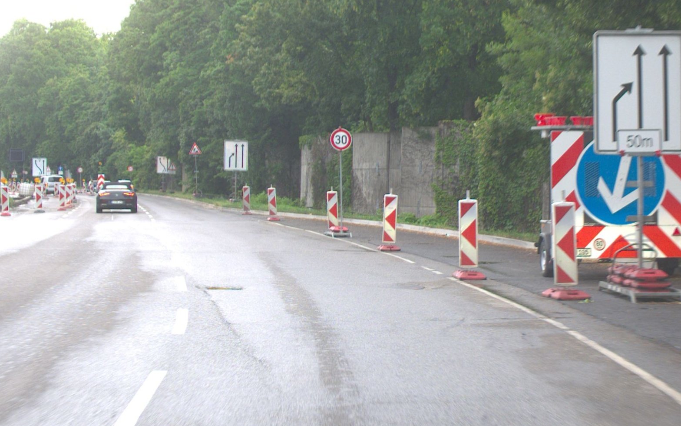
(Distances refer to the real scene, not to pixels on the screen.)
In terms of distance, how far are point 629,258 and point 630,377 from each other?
12.0 metres

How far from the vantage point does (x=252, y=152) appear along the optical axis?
79653 mm

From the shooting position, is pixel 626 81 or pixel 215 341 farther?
pixel 626 81

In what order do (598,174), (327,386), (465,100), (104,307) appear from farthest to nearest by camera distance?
(465,100) > (598,174) > (104,307) > (327,386)

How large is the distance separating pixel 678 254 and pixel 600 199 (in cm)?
152

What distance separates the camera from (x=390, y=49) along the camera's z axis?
56392 millimetres

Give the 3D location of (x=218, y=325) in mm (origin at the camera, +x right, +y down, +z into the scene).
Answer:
(-1290, 1181, 15708)

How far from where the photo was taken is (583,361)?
12.5 m

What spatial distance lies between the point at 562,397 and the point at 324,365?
2539 mm

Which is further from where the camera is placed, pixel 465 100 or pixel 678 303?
pixel 465 100

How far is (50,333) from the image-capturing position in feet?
47.5

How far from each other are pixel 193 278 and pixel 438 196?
111 feet

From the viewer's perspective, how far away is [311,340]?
14.3 metres

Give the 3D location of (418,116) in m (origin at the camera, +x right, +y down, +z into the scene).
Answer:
(3.21, -3.93, 61.03)

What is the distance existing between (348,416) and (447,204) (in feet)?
153

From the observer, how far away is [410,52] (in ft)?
185

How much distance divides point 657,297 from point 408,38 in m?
38.4

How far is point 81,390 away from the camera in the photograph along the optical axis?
1059 cm

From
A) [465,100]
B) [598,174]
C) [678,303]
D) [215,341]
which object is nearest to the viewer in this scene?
[215,341]

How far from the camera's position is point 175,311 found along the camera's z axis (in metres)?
17.3

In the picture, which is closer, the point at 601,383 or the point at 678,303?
the point at 601,383

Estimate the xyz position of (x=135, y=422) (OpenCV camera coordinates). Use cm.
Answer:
(-129, 130, 934)

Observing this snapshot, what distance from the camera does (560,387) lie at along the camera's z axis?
10981 mm
